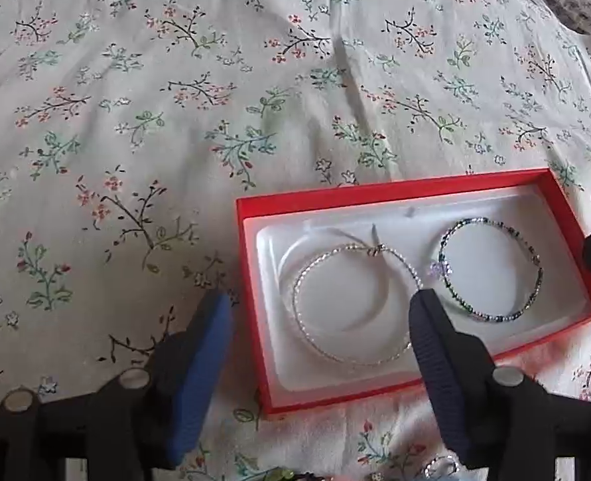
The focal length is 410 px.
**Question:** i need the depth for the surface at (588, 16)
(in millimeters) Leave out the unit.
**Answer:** 440

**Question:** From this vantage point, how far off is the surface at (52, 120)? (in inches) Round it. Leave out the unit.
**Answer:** 10

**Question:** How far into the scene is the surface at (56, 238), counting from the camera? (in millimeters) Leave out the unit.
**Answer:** 207

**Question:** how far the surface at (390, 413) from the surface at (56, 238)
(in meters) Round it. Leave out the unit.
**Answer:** 0.20

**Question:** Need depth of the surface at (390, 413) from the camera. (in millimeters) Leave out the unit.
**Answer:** 187

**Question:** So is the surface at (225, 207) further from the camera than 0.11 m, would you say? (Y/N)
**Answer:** Y

